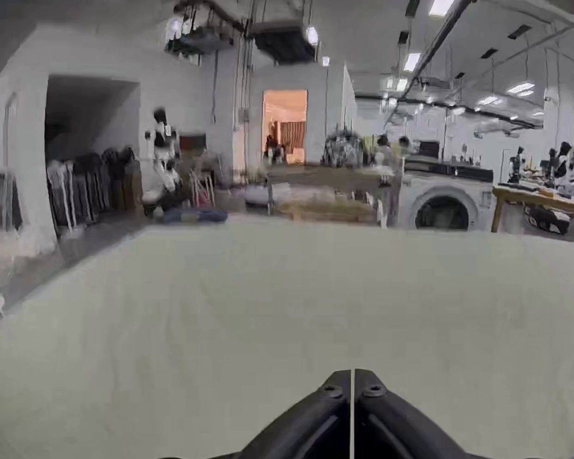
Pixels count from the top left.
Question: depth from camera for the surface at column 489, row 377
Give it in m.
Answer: 0.264 meters

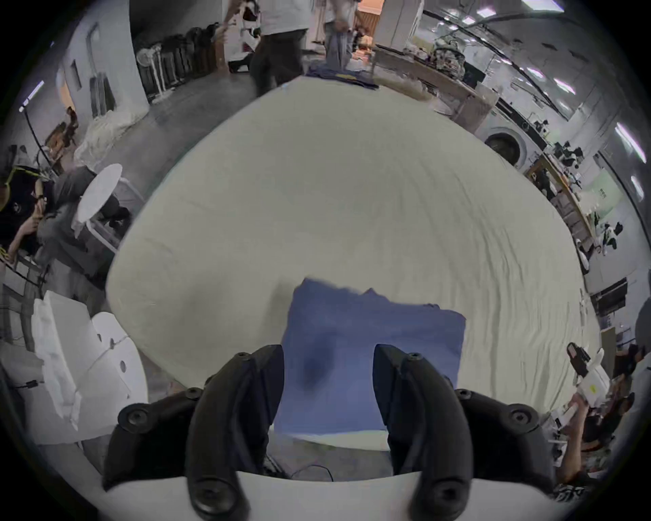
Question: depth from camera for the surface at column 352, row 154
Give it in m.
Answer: 0.342 meters

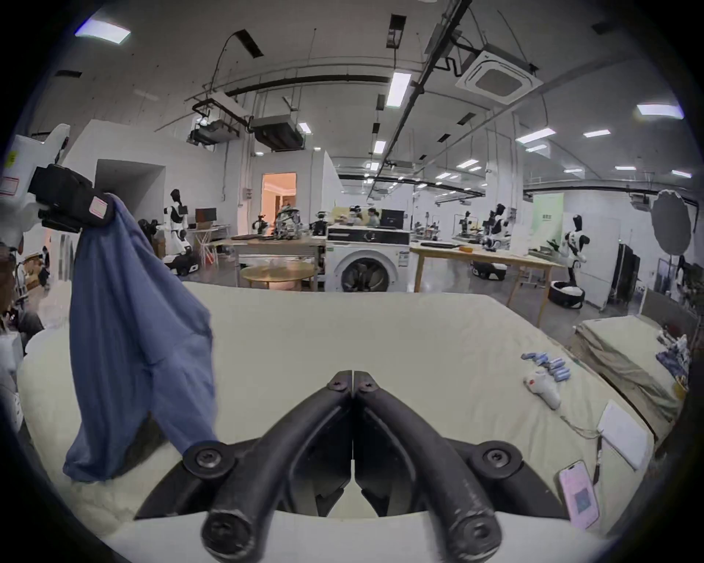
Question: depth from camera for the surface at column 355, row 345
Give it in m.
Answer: 0.566 meters

